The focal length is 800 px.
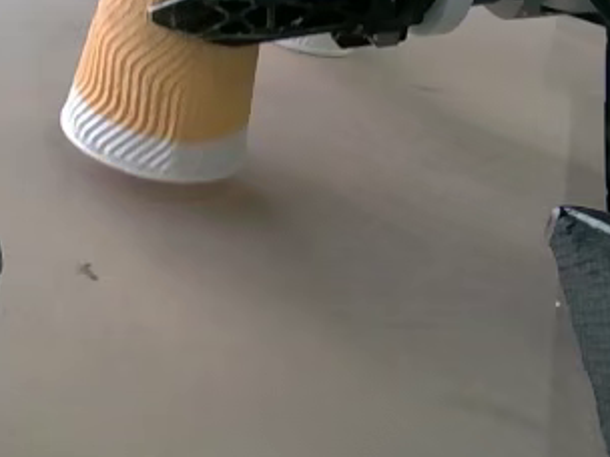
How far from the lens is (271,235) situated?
12.20 inches

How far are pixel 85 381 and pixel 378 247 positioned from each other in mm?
146

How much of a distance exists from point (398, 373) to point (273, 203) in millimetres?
95

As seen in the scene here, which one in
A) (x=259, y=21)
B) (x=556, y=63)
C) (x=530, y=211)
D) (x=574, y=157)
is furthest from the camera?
(x=556, y=63)

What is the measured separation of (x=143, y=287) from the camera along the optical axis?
261 mm

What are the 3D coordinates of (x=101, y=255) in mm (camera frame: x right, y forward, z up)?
(-70, 267, -9)

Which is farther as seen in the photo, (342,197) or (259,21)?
(342,197)

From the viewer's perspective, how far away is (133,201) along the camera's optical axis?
0.979 feet

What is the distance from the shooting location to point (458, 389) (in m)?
0.273

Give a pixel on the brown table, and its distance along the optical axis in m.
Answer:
(324, 391), 0.251 m

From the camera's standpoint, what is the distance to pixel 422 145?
0.420 m

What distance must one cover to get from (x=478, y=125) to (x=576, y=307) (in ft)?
1.236

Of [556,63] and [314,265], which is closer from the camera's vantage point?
[314,265]

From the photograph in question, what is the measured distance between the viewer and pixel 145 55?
0.905 ft

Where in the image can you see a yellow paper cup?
(163, 51)

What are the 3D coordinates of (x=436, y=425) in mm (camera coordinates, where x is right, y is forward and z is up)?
(40, 256, -62)

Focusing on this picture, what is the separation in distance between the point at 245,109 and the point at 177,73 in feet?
0.127

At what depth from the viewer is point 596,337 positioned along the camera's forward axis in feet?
0.318

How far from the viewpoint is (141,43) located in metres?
0.274
